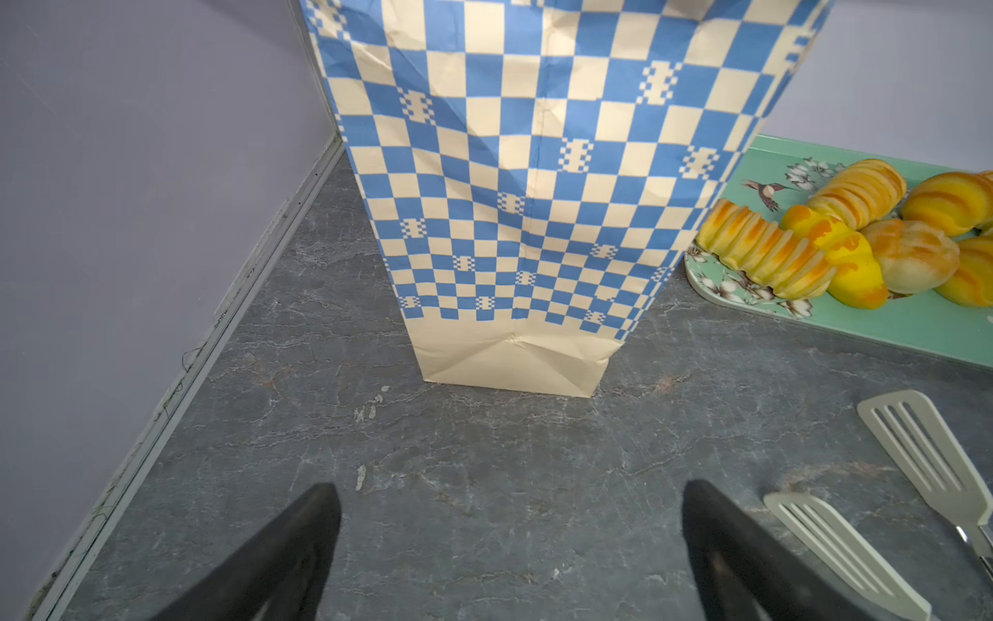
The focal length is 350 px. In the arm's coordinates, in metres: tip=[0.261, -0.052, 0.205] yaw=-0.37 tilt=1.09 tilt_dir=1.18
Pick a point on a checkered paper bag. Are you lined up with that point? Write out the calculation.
Checkered paper bag: pixel (550, 130)
Where the gripper would land if it went straight down: (486, 549)
Error right in the image: about 0.016 m
Error up in the image: about 0.109 m
Image right, in the arm's axes = (cos(yaw), sin(yaw)) = (cos(-0.37), sin(-0.37)) = (0.932, -0.362)
Image up, in the arm's axes = (-sin(yaw), cos(yaw)) = (0.362, 0.932)
Move = error right * image right + error up * image up = 0.016 * (0.932, -0.362) + 0.109 * (0.362, 0.932) = (0.054, 0.096) m
Target = tip + move = (0.261, -0.052) + (0.054, 0.096) = (0.315, 0.044) m
Length of the move = sqrt(0.054^2 + 0.096^2) = 0.110 m
Lined up (within 0.02 m)? 0.110 >= 0.02, so no
